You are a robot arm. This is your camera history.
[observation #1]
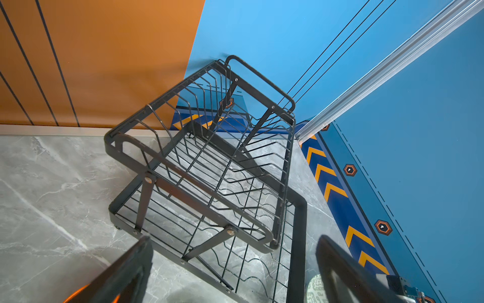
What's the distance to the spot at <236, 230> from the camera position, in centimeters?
approximately 17.4 centimetres
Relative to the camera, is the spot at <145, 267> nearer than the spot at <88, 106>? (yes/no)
yes
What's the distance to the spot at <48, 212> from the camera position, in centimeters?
approximately 29.1 centimetres
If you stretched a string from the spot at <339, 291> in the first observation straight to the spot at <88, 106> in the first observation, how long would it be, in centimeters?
approximately 48.5 centimetres
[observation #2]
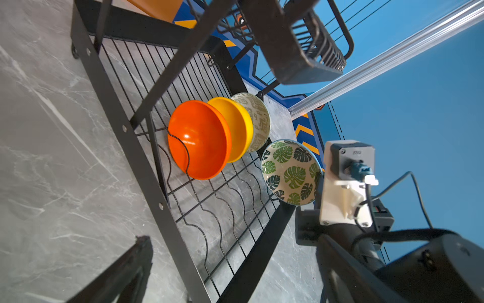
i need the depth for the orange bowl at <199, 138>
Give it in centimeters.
approximately 28.0 centimetres
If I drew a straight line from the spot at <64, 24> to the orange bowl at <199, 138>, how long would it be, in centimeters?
approximately 24.1 centimetres
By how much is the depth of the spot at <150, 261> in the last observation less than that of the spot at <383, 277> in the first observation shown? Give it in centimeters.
27.4 centimetres
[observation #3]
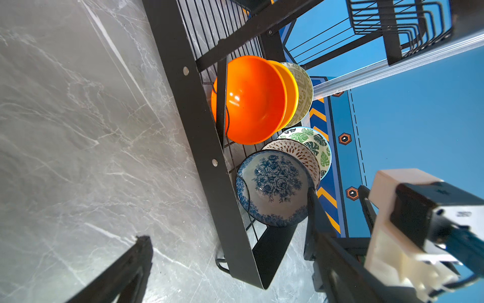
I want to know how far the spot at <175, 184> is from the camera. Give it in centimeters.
approximately 21.1 centimetres
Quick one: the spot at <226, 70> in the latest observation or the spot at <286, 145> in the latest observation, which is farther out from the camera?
the spot at <286, 145> in the latest observation
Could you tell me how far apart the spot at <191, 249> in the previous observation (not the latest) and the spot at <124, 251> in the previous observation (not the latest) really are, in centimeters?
approximately 9.3 centimetres
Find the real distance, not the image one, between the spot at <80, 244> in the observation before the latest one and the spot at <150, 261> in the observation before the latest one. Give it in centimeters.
approximately 16.0 centimetres
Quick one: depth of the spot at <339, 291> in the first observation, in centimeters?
approximately 8.2 centimetres
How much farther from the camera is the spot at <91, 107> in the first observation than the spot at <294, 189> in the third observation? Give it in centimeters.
9.1 centimetres
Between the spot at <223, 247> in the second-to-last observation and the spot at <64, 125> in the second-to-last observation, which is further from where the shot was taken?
the spot at <223, 247> in the second-to-last observation
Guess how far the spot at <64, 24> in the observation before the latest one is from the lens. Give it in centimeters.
approximately 24.1 centimetres
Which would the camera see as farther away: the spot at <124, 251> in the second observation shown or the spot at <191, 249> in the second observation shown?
the spot at <191, 249> in the second observation shown
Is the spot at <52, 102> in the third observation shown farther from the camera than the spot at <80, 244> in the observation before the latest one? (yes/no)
no
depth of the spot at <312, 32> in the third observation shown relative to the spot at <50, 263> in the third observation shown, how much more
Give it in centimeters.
approximately 38.1 centimetres
